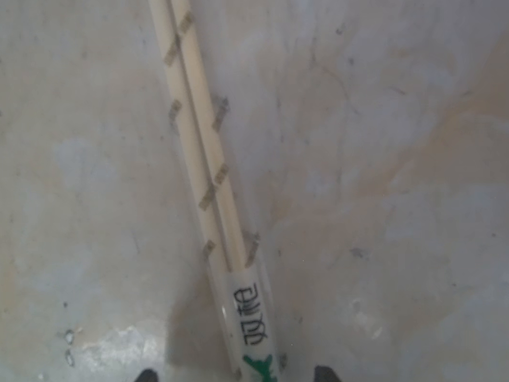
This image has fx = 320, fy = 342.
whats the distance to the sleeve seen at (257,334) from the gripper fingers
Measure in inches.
0.5 inches
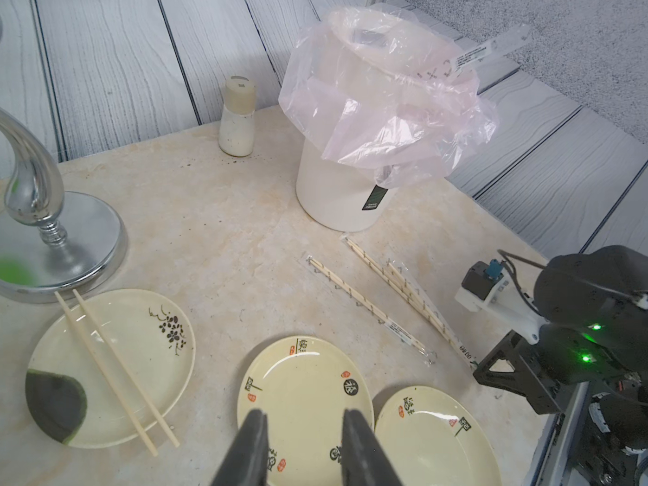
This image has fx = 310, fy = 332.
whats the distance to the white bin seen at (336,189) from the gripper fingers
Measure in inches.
14.9 inches
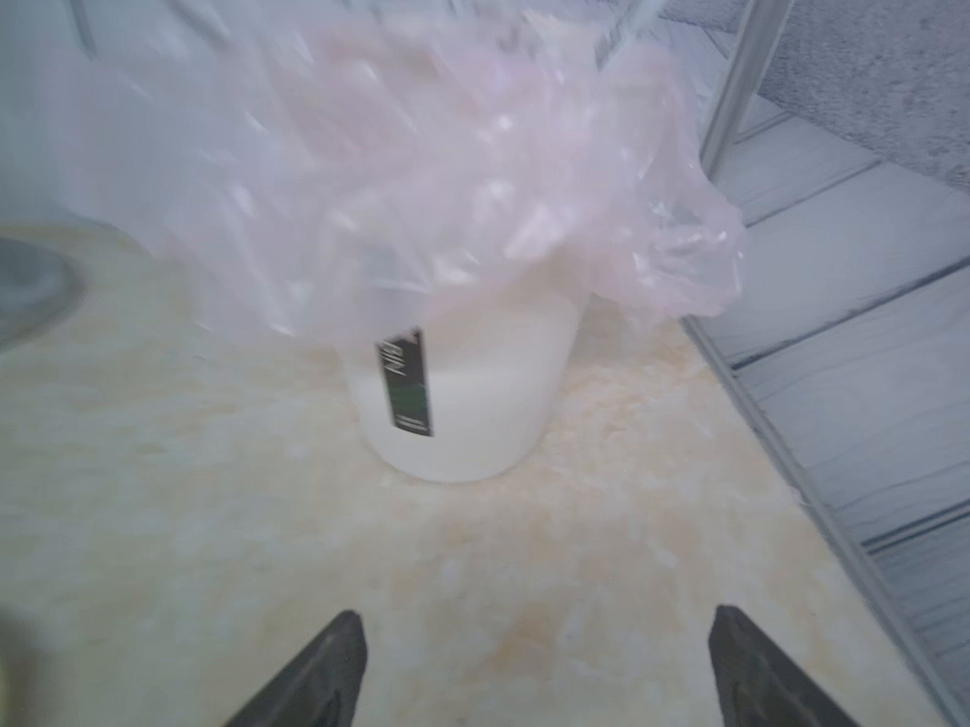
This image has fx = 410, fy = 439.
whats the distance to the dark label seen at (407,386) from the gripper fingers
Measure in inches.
5.6 inches
